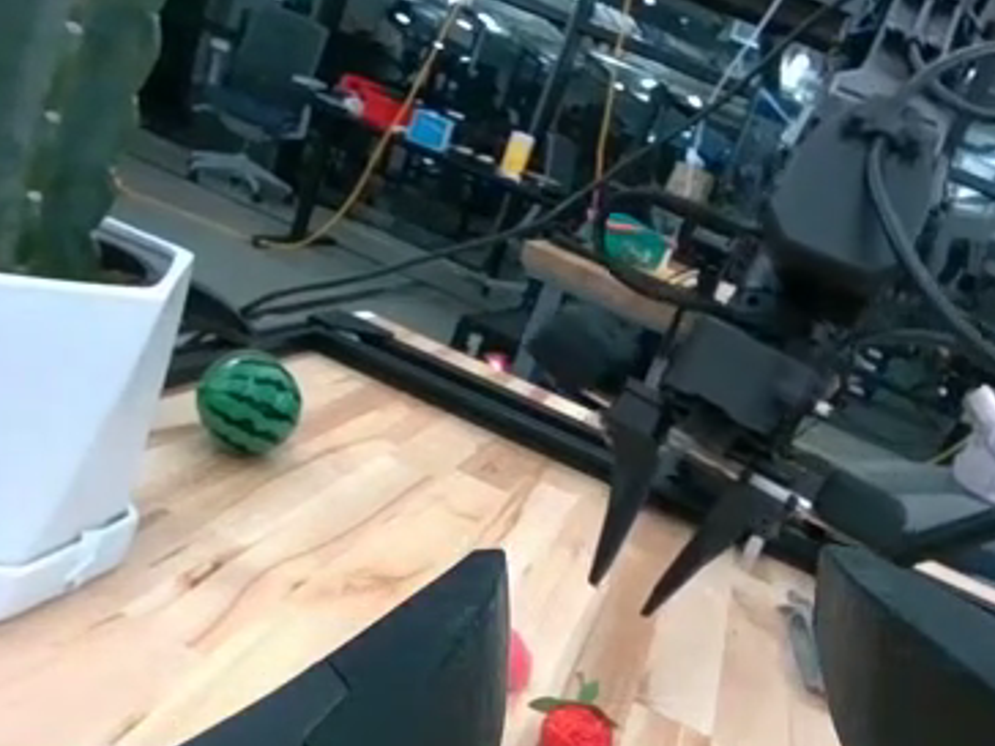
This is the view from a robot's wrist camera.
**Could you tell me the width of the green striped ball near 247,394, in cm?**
6.2 cm

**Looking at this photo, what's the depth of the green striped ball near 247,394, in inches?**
20.8 in

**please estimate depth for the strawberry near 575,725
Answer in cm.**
38.2 cm

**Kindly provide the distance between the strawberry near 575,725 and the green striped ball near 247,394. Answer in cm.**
28.7 cm

